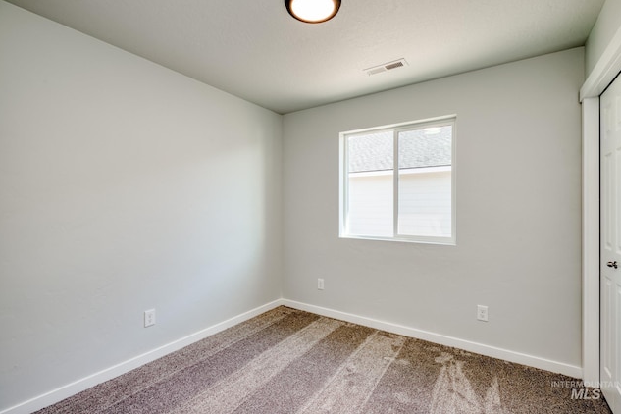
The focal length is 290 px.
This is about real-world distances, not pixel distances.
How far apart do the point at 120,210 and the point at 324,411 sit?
80.5 inches

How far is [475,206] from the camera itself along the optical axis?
256 cm

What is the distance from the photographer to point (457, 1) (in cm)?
171

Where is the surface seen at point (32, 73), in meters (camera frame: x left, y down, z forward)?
(1.75, -0.84, 1.83)

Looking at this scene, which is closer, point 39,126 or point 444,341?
point 39,126

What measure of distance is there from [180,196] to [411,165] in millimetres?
2272

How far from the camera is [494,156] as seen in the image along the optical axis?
8.12ft

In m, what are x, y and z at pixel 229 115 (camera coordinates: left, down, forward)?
(0.88, -0.99, 3.14)

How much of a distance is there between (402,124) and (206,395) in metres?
2.87

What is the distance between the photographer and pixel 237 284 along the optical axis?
10.6ft

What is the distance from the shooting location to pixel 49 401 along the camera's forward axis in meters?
1.86

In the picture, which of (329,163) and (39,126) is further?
(329,163)

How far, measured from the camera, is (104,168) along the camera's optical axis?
2.16 metres

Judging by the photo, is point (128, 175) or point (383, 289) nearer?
point (128, 175)

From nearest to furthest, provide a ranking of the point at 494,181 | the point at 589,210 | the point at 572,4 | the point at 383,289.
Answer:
the point at 572,4 < the point at 589,210 < the point at 494,181 < the point at 383,289

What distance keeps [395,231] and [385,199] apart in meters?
0.36

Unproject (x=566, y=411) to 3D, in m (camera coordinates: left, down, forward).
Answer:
(-1.59, 1.27, 1.81)

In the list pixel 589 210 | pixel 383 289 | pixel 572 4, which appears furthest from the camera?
pixel 383 289

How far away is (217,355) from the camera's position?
2.52 metres

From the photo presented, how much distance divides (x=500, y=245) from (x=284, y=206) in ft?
7.92

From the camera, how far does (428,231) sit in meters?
2.87

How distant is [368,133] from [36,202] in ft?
9.54

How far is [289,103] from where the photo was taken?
342 cm
